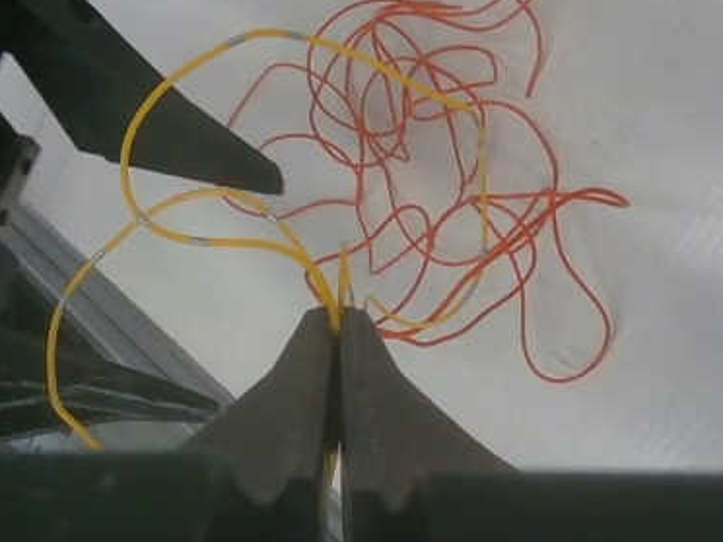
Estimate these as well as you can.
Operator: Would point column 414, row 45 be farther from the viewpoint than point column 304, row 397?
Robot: Yes.
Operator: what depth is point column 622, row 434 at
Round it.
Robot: 34 centimeters.
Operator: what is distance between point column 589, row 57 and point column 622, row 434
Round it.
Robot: 17 centimeters.
